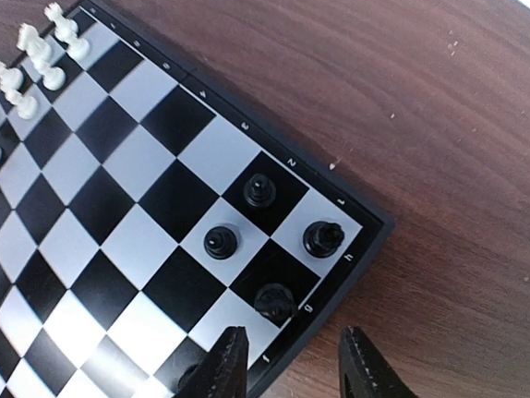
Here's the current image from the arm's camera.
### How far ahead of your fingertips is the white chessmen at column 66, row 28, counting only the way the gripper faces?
0.133 meters.

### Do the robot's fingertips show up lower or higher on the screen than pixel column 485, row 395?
Higher.

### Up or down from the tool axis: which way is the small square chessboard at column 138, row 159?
Up.

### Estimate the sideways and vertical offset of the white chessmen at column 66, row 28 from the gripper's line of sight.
Left: 0.160 meters, up: 0.116 meters.

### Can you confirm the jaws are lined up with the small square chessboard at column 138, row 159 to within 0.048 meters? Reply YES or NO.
NO.

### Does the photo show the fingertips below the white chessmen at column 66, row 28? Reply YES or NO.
YES.

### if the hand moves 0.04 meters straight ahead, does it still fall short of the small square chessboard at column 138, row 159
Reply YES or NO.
YES.

